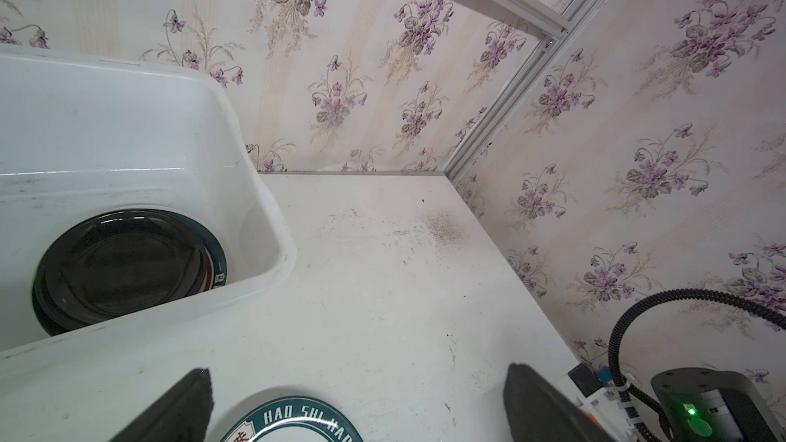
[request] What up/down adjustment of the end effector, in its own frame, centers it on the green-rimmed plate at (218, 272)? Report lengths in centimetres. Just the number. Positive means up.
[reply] -15.0
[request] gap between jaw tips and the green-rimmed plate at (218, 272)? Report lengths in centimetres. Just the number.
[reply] 34.1
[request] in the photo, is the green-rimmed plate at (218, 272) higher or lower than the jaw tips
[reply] higher
